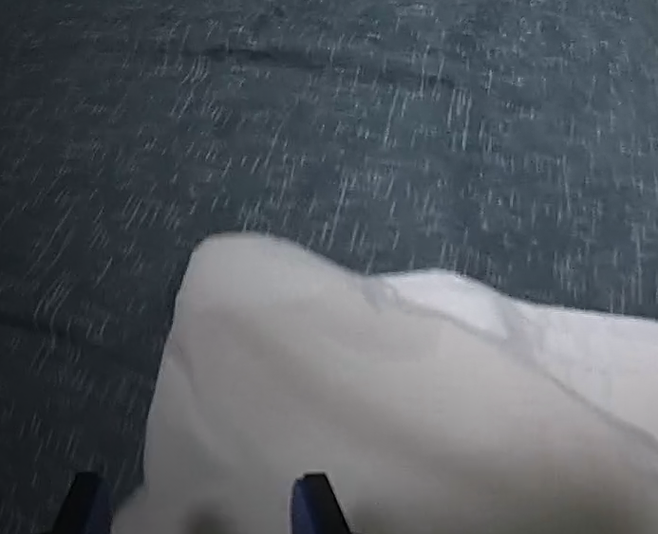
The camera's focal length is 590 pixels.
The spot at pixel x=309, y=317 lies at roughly 0.175 meters from the camera.
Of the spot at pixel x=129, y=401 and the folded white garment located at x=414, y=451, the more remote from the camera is the spot at pixel x=129, y=401.
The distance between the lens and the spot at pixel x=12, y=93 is 0.295 meters.
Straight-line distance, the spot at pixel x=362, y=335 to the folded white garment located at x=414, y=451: 0.038 meters.
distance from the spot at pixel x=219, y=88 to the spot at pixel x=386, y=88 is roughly 0.084 meters
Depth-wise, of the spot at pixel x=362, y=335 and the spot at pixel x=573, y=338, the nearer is the spot at pixel x=362, y=335.
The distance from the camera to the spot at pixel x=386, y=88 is 0.286 meters.
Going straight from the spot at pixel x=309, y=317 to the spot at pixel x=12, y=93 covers 0.242 meters.
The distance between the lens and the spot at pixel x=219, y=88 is 0.287 meters.
